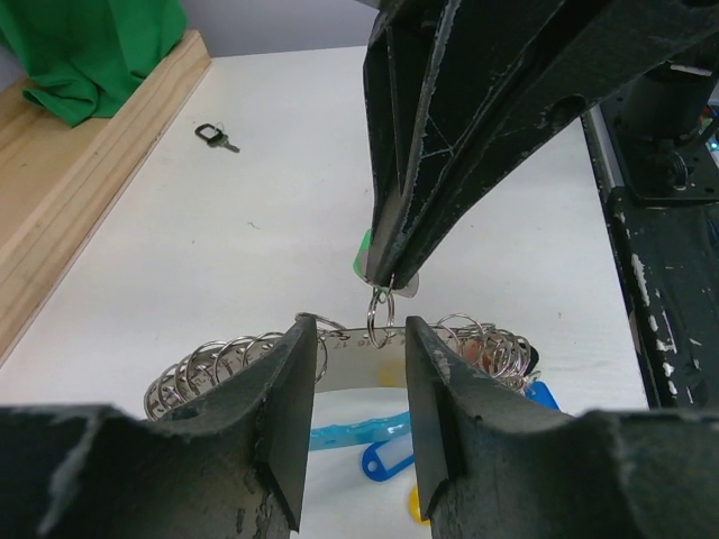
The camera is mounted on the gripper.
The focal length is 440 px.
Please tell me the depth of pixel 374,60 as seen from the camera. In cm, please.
14.2
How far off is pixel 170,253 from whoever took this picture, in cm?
40.3
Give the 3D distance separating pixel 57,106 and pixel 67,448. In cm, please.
70.3
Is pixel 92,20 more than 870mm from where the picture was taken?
no
